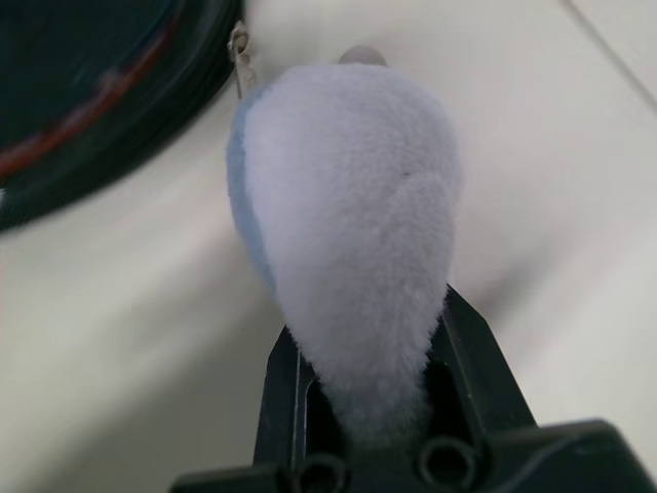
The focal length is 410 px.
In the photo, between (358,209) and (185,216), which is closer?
(358,209)

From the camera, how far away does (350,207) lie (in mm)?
61

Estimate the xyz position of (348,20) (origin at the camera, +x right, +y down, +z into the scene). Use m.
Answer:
(0.009, -0.078, 0.138)

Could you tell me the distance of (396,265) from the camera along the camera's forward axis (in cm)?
6.0

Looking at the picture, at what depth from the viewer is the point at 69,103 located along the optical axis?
0.107m

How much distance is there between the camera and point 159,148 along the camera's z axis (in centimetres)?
11.5

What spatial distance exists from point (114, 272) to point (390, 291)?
8.4cm

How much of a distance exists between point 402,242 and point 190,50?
3.56 inches

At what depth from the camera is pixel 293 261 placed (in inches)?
2.44

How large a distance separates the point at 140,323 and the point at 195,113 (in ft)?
0.203

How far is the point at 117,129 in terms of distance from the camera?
0.109 m

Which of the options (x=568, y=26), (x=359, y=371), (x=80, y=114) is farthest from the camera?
(x=568, y=26)

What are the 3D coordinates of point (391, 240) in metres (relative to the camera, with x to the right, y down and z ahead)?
(0.010, -0.001, 0.060)

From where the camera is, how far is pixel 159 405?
0.354ft

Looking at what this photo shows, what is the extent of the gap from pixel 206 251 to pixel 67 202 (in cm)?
3.9

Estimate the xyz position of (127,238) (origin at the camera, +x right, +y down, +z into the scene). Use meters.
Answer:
(-0.054, -0.002, 0.112)

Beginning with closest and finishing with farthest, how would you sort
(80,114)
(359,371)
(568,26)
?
1. (359,371)
2. (80,114)
3. (568,26)

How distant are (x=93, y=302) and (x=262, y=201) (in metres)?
0.071

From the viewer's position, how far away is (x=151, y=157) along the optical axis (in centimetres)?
11.5

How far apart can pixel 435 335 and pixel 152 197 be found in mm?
87

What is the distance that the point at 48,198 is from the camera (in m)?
0.107

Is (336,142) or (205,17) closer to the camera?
(336,142)

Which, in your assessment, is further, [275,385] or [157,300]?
[157,300]
